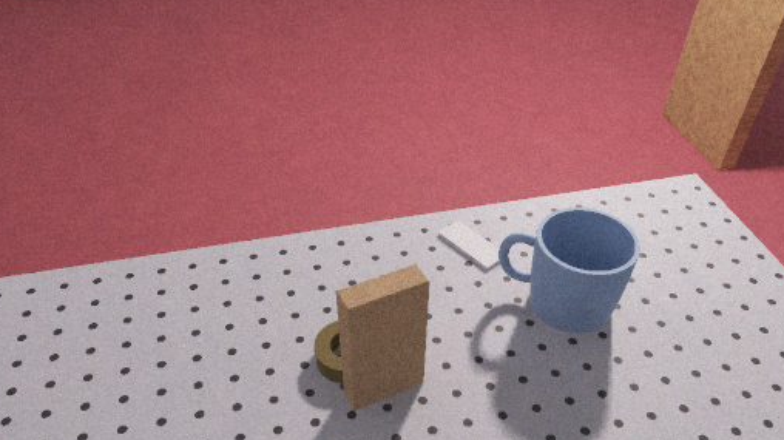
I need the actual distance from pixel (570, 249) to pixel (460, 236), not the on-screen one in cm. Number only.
12.1
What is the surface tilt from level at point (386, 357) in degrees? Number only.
90
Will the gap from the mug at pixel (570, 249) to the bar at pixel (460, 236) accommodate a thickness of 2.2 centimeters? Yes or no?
Yes.
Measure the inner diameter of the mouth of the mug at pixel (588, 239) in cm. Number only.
8.4
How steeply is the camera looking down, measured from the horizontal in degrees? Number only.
40
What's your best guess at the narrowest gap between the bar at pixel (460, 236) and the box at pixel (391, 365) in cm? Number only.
14.9
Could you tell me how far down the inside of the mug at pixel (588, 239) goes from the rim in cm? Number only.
7.6
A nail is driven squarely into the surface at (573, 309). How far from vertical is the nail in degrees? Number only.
85
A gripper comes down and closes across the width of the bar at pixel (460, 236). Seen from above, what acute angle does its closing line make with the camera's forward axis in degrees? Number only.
50
